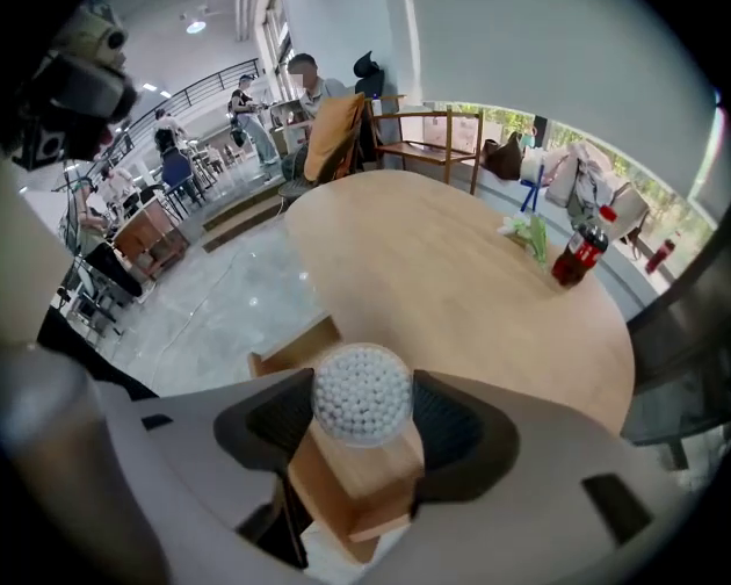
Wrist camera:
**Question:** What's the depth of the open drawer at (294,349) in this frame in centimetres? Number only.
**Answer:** 33.5

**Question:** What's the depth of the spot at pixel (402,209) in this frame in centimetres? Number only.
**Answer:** 43.5

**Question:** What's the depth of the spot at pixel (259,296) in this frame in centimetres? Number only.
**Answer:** 94.5

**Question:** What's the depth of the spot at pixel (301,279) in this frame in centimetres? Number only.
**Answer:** 97.3

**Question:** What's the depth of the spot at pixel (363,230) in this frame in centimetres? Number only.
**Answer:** 40.0

